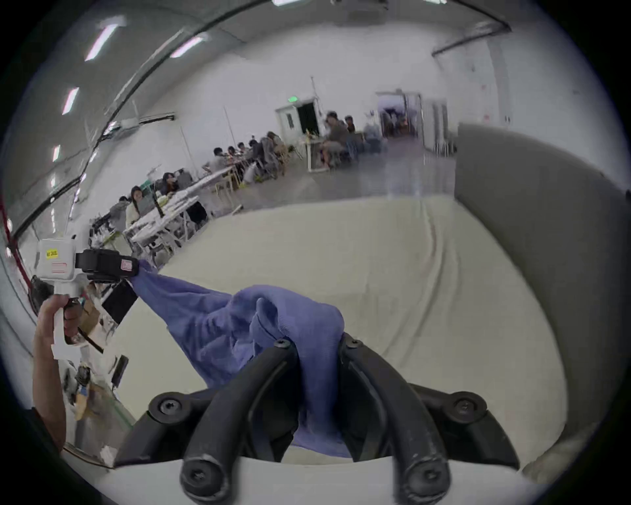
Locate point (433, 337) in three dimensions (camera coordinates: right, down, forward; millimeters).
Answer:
(332, 238, 420)

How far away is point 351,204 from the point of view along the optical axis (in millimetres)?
1182

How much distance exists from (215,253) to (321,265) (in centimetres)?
66.4

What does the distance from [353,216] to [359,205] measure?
0.15 meters

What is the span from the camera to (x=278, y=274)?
0.77m

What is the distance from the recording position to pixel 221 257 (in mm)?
961

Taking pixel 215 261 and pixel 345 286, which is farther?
pixel 215 261

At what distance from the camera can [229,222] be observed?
136.2 centimetres

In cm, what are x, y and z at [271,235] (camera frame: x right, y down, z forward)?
(-25.3, -9.9, 104.7)

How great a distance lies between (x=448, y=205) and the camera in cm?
96.8

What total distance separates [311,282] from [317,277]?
0.04m

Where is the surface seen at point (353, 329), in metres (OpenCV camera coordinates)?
(0.111, 0.224, 0.506)

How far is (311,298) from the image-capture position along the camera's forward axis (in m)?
0.63

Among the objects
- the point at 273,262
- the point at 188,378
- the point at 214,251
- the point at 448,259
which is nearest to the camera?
the point at 188,378

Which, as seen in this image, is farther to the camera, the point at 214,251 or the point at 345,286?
the point at 214,251

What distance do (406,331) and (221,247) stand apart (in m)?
1.06

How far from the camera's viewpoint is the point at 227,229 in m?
1.26

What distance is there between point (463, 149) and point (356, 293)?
995mm

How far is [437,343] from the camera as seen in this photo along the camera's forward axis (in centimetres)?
40.4

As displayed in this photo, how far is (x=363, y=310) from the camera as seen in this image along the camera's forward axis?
0.55 metres

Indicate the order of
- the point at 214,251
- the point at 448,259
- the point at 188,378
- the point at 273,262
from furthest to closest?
the point at 214,251 → the point at 273,262 → the point at 448,259 → the point at 188,378
